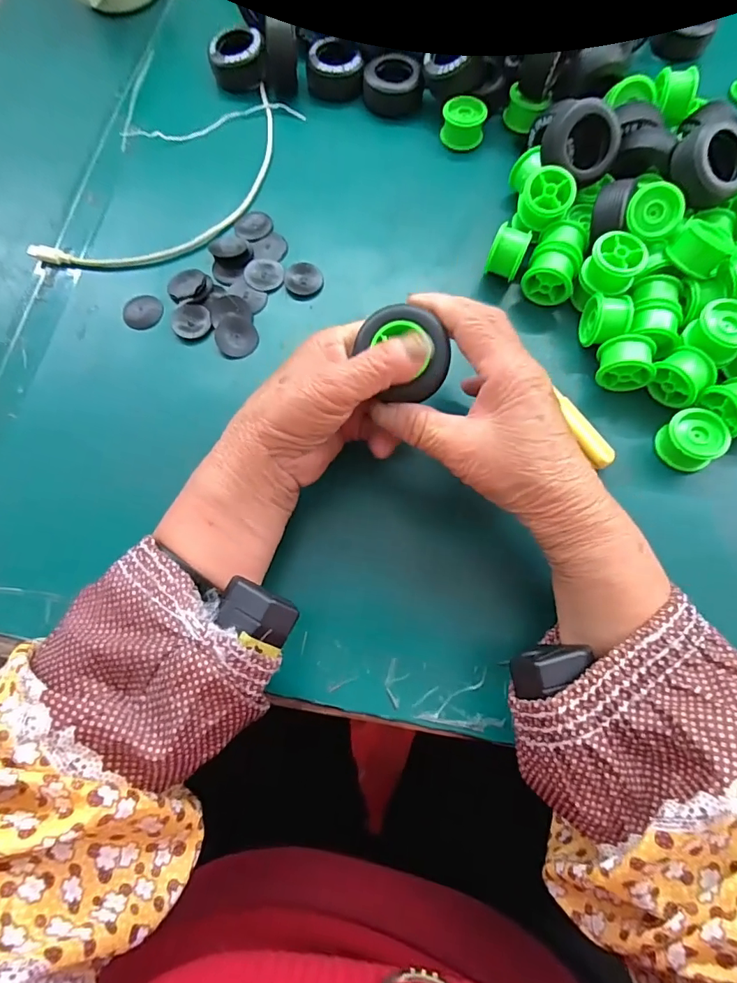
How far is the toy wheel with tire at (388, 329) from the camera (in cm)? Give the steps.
Edges: (401, 303), (401, 403)
True size ≈ 5.2 cm
Size in the image = 403 − 303 = 100 px
Focal length ≈ 480 px
Depth = focal length × true size / size in the image = 480 × 5.2 / 100 = 25.0 cm
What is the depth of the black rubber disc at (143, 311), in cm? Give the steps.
Edges: (122, 313), (163, 313)
True size ≈ 2.9 cm
Size in the image = 163 − 122 = 41 px
Depth = focal length × true size / size in the image = 480 × 2.9 / 41 = 34.0 cm
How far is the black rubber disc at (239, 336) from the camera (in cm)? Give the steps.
Edges: (234, 313), (234, 359)
True size ≈ 3.2 cm
Size in the image = 359 − 313 = 46 px
Depth = focal length × true size / size in the image = 480 × 3.2 / 46 = 33.4 cm
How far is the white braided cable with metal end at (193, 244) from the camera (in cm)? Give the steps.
Edges: (44, 265), (273, 107)
True size ≈ 21.6 cm
Size in the image = √((273 − 44)² + (265 − 107)²) = 278 px
Depth = focal length × true size / size in the image = 480 × 21.6 / 278 = 37.3 cm
